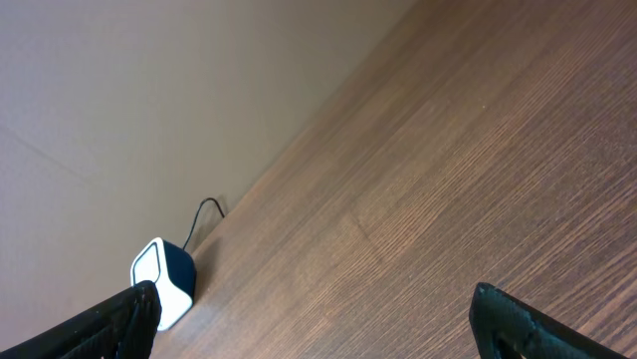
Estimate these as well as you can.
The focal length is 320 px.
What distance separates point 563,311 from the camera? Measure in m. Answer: 0.175m
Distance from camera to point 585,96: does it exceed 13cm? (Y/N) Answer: Y
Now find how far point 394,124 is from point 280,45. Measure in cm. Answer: 27.8cm
